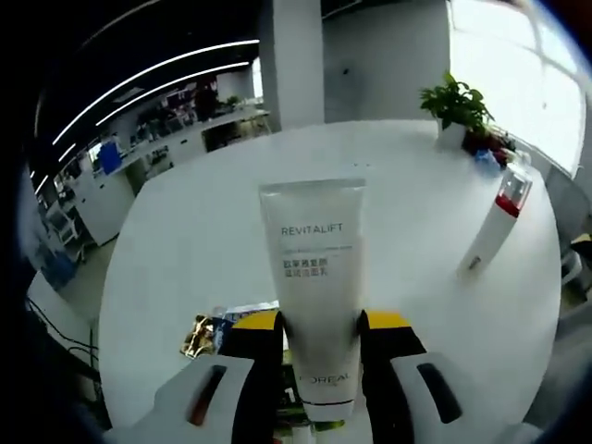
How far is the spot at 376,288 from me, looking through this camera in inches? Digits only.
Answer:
8.9
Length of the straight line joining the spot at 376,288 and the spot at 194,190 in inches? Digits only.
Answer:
20.0
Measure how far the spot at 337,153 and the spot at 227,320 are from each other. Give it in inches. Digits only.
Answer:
21.4
